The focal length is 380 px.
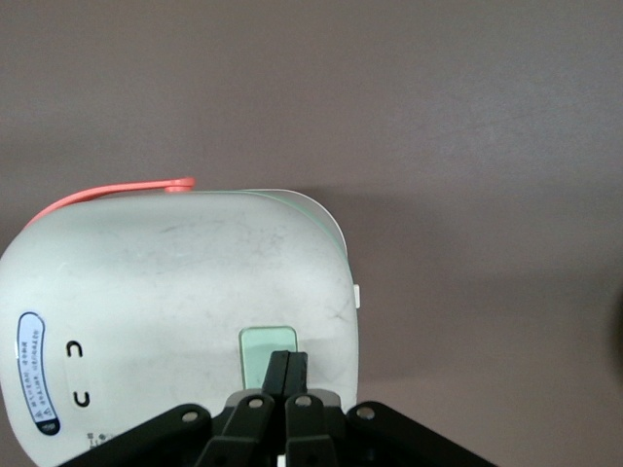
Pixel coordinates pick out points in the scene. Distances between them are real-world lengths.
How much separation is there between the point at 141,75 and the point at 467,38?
287 millimetres

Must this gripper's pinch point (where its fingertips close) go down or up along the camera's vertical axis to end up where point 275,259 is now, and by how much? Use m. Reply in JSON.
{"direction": "up", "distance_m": 0.042}

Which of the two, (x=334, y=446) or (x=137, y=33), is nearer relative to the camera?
(x=334, y=446)

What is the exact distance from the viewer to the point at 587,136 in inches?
12.41

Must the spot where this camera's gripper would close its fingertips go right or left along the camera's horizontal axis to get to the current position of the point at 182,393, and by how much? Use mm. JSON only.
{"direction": "left", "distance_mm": 52}

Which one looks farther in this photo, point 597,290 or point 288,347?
point 597,290

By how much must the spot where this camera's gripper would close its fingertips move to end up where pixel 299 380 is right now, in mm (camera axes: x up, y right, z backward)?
(5, 4, 31)

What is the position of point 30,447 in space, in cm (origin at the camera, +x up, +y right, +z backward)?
(-10.7, -14.3, -18.6)

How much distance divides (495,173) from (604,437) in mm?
273

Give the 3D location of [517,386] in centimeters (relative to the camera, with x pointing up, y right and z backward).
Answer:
(-14.5, 19.1, -35.2)

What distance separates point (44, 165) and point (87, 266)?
0.865ft

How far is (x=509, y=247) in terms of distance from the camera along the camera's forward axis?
1.095 ft

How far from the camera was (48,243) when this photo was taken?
16.6 centimetres

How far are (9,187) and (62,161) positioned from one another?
63 mm

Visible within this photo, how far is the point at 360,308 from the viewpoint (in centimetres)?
35.3

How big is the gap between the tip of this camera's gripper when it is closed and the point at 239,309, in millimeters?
33

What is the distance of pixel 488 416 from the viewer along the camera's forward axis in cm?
35.9

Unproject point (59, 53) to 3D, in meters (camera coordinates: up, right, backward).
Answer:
(0.166, -0.235, -0.341)

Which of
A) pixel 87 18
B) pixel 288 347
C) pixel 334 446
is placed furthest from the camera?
pixel 87 18

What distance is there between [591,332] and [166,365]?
14.28 inches

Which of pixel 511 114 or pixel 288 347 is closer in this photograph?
pixel 288 347

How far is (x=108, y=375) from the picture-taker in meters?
0.172

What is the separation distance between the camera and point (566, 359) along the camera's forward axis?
13.57 inches

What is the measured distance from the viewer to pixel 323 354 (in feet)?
0.568

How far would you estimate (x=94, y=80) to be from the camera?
34.2 centimetres

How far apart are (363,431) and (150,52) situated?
35.9 cm

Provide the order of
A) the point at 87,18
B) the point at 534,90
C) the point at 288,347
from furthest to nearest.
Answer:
1. the point at 87,18
2. the point at 534,90
3. the point at 288,347
